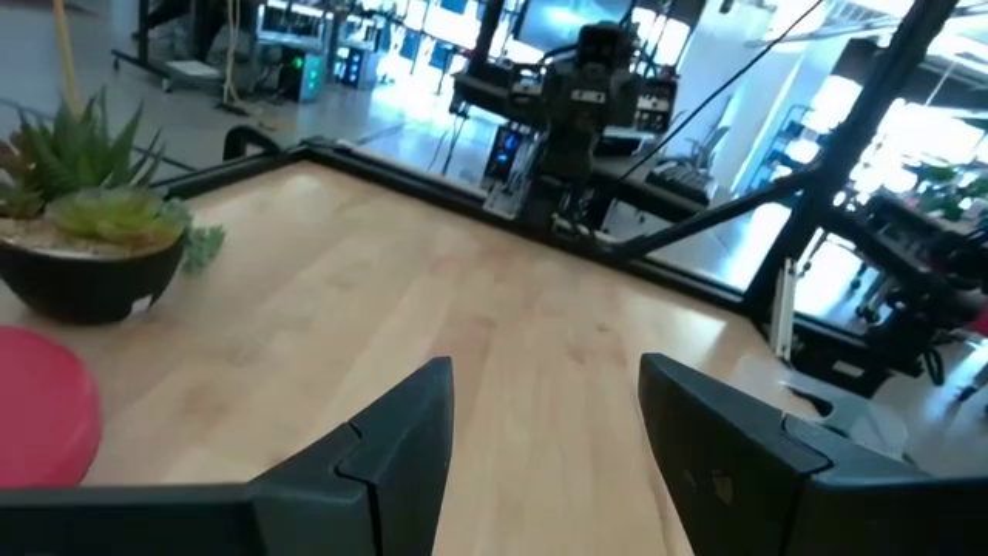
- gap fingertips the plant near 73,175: 13.5 in
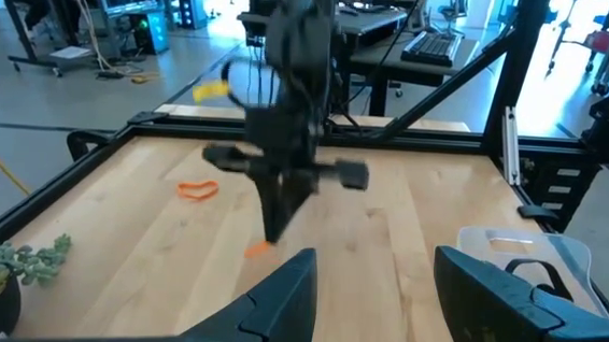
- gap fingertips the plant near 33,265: 16.4 in
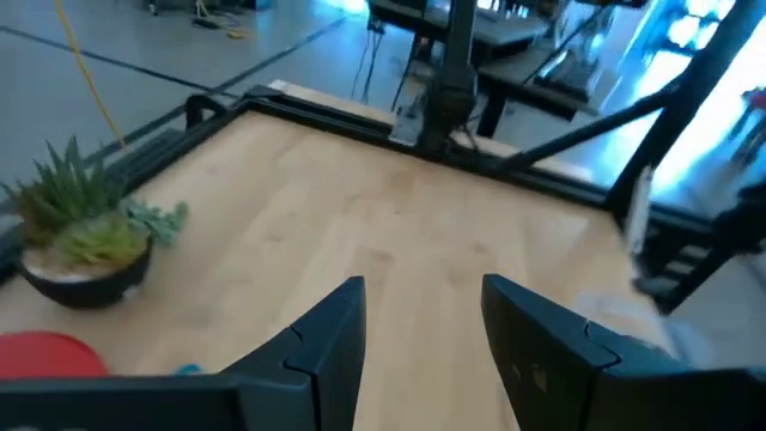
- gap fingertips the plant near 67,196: 14.3 in
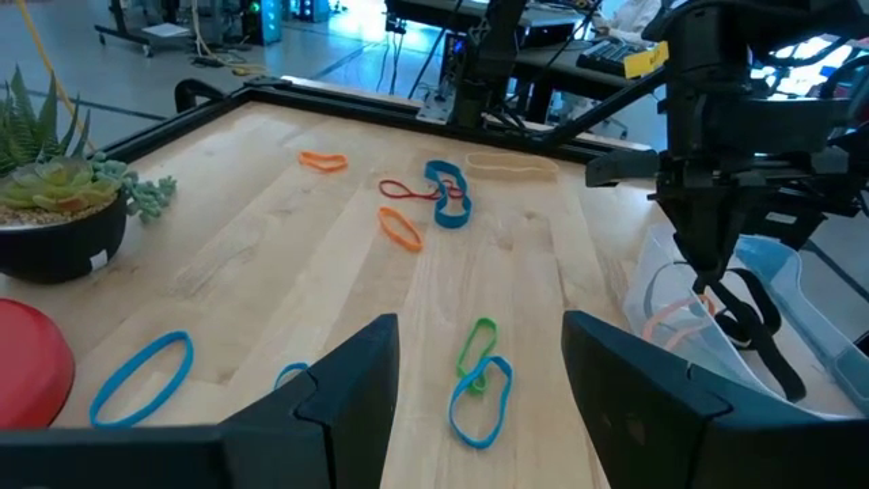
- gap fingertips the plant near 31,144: 14.5 in
